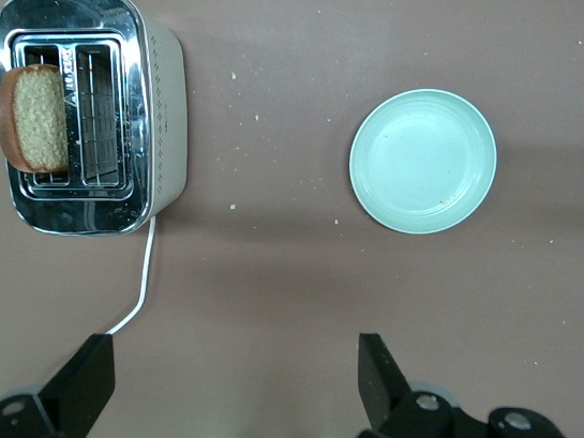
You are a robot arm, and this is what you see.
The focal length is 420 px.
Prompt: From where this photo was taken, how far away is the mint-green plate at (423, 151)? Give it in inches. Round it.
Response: 23in

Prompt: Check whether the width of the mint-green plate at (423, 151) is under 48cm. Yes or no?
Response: yes

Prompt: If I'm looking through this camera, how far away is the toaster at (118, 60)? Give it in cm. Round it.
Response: 40cm

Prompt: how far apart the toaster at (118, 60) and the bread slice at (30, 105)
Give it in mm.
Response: 92mm

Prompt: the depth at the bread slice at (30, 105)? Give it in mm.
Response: 387mm

